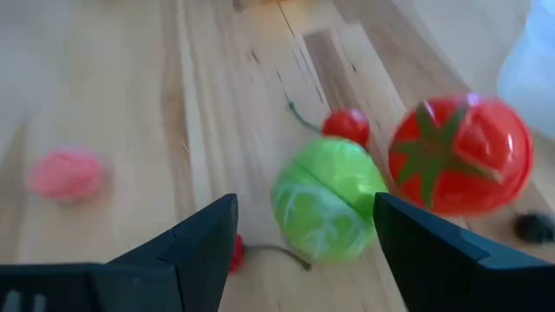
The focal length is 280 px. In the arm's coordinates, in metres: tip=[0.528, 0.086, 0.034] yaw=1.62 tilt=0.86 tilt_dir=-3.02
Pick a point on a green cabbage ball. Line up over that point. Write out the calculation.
Green cabbage ball: pixel (330, 198)
Where the gripper would land: (309, 206)
Error right in the image ≈ 0.009 m
Error up in the image ≈ 0.003 m
Image right, in the arm's axes = (cos(yaw), sin(yaw)) = (cos(1.62), sin(1.62)) = (-0.049, 0.999)
Image up, in the arm's axes = (-sin(yaw), cos(yaw)) = (-0.999, -0.049)
Move = error right × image right + error up × image up = 0.009 × (-0.049, 0.999) + 0.003 × (-0.999, -0.049) = (-0.003, 0.009) m
Target = tip + move = (0.528, 0.086) + (-0.003, 0.009) = (0.525, 0.095) m
Length of the move = √((-0.003)² + 0.009²) = 0.009 m
Lined up already (within 0.02 m)? 0.009 < 0.02, so yes
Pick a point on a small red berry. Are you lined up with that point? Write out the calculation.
Small red berry: pixel (345, 124)
Where the gripper would land: (309, 206)
Error right in the image ≈ 0.020 m
Error up in the image ≈ 0.047 m
Image right, in the arm's axes = (cos(yaw), sin(yaw)) = (cos(1.62), sin(1.62)) = (-0.049, 0.999)
Image up, in the arm's axes = (-sin(yaw), cos(yaw)) = (-0.999, -0.049)
Move = error right × image right + error up × image up = 0.020 × (-0.049, 0.999) + 0.047 × (-0.999, -0.049) = (-0.048, 0.018) m
Target = tip + move = (0.528, 0.086) + (-0.048, 0.018) = (0.480, 0.104) m
Length of the move = √((-0.048)² + 0.018²) = 0.051 m
Lined up (within 0.02 m)? 0.051 ≥ 0.02, so no
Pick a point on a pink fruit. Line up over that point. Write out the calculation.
Pink fruit: pixel (67, 173)
Where the gripper would land: (309, 206)
Error right in the image ≈ -0.118 m
Error up in the image ≈ 0.022 m
Image right, in the arm's axes = (cos(yaw), sin(yaw)) = (cos(1.62), sin(1.62)) = (-0.049, 0.999)
Image up, in the arm's axes = (-sin(yaw), cos(yaw)) = (-0.999, -0.049)
Move = error right × image right + error up × image up = -0.118 × (-0.049, 0.999) + 0.022 × (-0.999, -0.049) = (-0.016, -0.119) m
Target = tip + move = (0.528, 0.086) + (-0.016, -0.119) = (0.512, -0.033) m
Length of the move = √((-0.016)² + (-0.119)²) = 0.120 m
Lined up already (within 0.02 m)? 0.120 ≥ 0.02, so no
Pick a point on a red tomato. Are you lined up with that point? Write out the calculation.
Red tomato: pixel (460, 156)
Where the gripper would land: (309, 206)
Error right in the image ≈ 0.059 m
Error up in the image ≈ 0.015 m
Image right, in the arm's axes = (cos(yaw), sin(yaw)) = (cos(1.62), sin(1.62)) = (-0.049, 0.999)
Image up, in the arm's axes = (-sin(yaw), cos(yaw)) = (-0.999, -0.049)
Move = error right × image right + error up × image up = 0.059 × (-0.049, 0.999) + 0.015 × (-0.999, -0.049) = (-0.018, 0.058) m
Target = tip + move = (0.528, 0.086) + (-0.018, 0.058) = (0.510, 0.144) m
Length of the move = √((-0.018)² + 0.058²) = 0.061 m
Lined up (within 0.02 m)? 0.061 ≥ 0.02, so no
